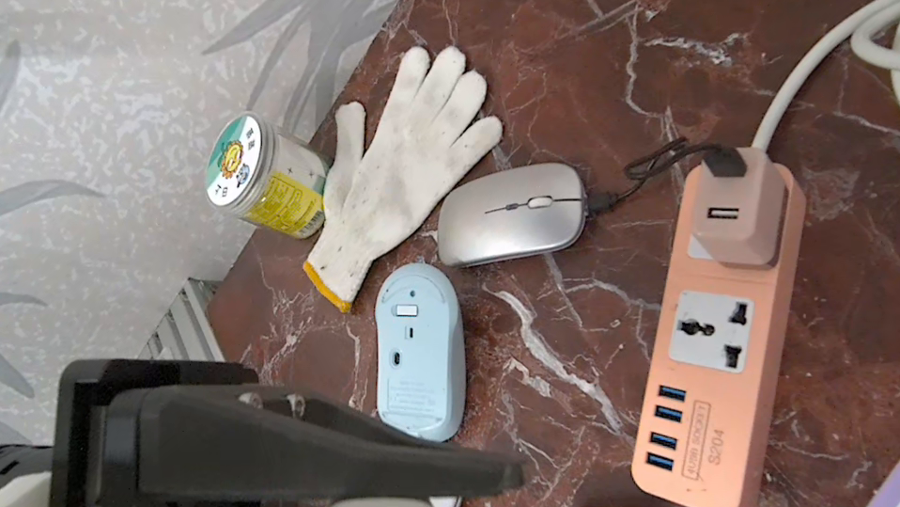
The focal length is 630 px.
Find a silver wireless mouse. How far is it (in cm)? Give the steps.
Position in the image: (516, 213)
Edge pixels: (439, 226), (584, 200)
Apparent span = √((584 - 439)² + (226 - 200)²) = 147 px
Actual span ≈ 10.1 cm
Depth = focal length × actual span / apparent span = 630 × 10.1 / 147 = 43.3 cm
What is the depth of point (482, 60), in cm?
49.5
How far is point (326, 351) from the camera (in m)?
0.528
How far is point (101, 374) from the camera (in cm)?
14.7
